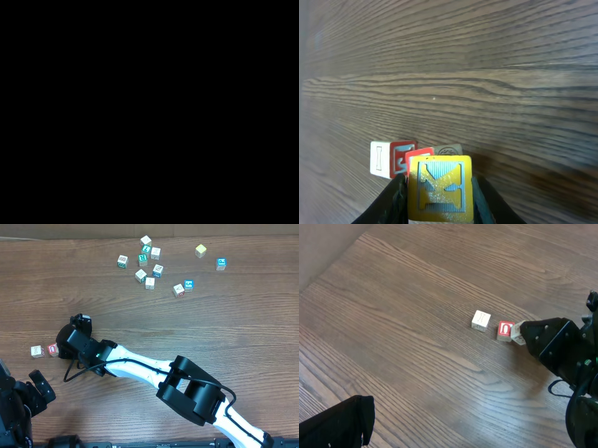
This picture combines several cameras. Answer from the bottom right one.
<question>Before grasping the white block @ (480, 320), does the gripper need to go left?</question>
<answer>No.</answer>
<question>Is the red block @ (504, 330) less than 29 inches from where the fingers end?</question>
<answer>Yes.</answer>
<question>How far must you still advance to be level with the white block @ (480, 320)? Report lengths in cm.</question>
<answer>Roughly 30.0 centimetres.</answer>
